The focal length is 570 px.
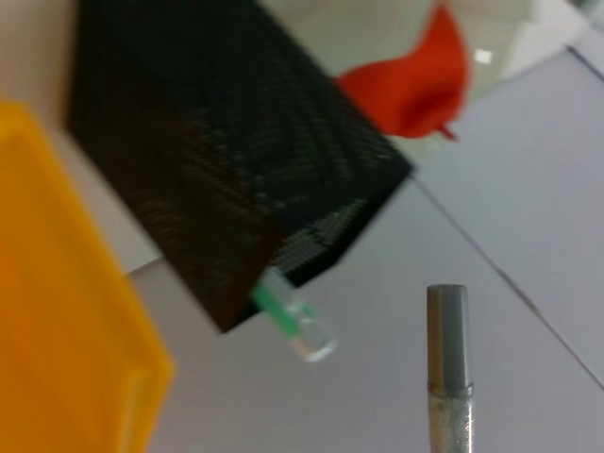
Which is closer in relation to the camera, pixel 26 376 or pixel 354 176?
pixel 354 176

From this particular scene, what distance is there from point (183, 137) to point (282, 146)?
3.3 cm

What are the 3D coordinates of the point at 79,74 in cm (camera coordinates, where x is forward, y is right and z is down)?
(21.6, -8.6, -5.8)

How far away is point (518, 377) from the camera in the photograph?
1.544 ft

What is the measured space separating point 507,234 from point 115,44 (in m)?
0.448

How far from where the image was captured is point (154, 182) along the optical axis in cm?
21.1

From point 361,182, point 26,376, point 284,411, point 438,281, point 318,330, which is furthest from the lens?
point 438,281

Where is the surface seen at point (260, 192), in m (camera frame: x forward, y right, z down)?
(0.177, -0.015, -0.011)

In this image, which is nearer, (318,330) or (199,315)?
(318,330)

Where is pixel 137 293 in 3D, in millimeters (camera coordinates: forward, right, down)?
(412, -123, 47)

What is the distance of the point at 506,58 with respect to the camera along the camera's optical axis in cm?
37.9

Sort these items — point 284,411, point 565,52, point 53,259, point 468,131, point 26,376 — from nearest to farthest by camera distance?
point 53,259
point 26,376
point 284,411
point 468,131
point 565,52

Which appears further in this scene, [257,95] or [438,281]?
[438,281]

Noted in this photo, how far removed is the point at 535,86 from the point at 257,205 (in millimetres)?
627

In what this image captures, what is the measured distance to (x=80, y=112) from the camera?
9.02 inches

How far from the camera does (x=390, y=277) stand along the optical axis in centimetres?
48.3

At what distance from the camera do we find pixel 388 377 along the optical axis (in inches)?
17.16

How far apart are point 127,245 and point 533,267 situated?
37.0cm

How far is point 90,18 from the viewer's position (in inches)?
7.74

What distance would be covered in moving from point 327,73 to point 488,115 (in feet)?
1.558

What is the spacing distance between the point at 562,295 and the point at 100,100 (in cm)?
46.1

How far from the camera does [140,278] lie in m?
0.417

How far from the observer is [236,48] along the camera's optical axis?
8.28 inches
